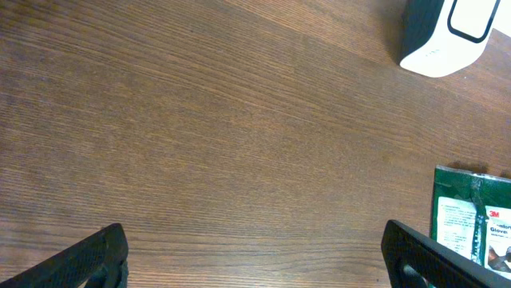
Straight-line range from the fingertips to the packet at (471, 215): 0.410 metres.
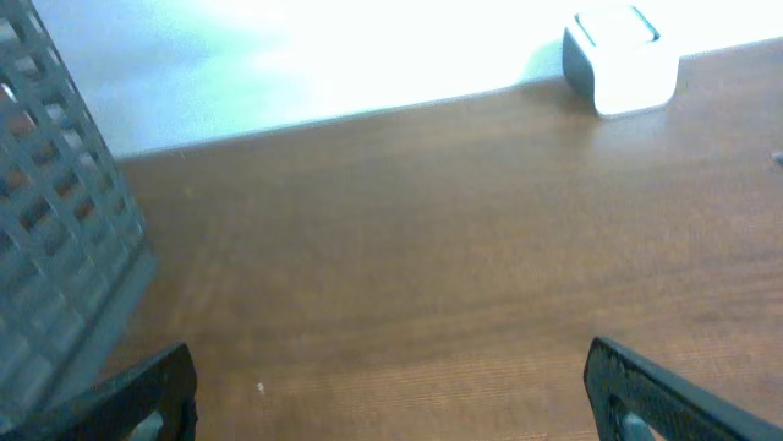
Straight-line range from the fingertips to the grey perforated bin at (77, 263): 0.299 metres.
